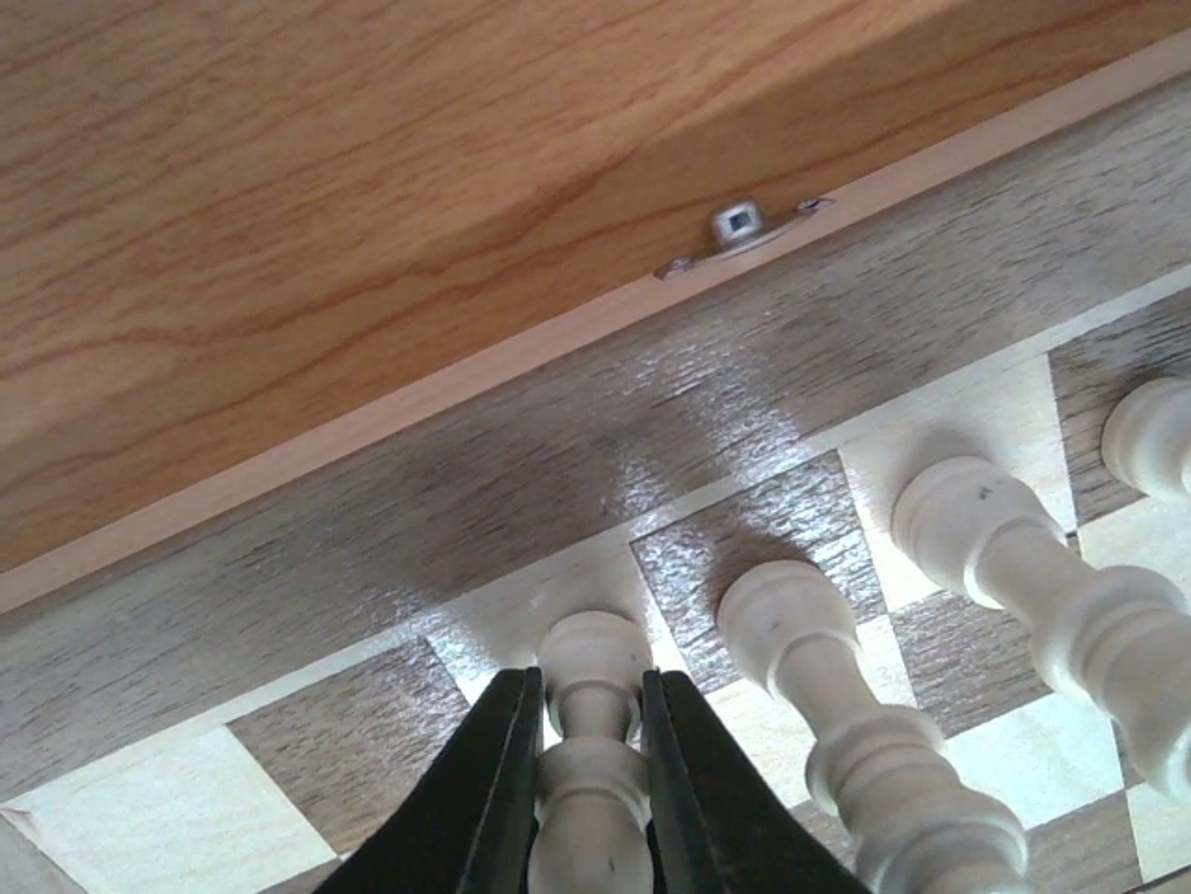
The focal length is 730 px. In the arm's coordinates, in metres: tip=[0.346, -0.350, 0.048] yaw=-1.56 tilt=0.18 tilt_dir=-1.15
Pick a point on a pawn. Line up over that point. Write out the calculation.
Pawn: at (933, 837)
Spot straight below the gripper: (593, 713)
Error right in the image: about 0.024 m
Error up in the image: about 0.013 m (measured in the arm's xy plane; from this camera angle, the point appears below the landing spot)
Image right, in the arm's axes = (cos(yaw), sin(yaw)) = (cos(-1.56), sin(-1.56)) = (0.011, -1.000)
Image up, in the arm's axes = (-sin(yaw), cos(yaw)) = (1.000, 0.011)
Move = error right * image right + error up * image up = 0.024 * (0.011, -1.000) + 0.013 * (1.000, 0.011) = (0.013, -0.024) m
Goal = tip + move = (0.346, -0.350) + (0.013, -0.024) = (0.359, -0.374) m
Length of the move = sqrt(0.013^2 + (-0.024)^2) = 0.027 m
Lined up to begin with (within 0.02 m)? 0.027 >= 0.02, so no
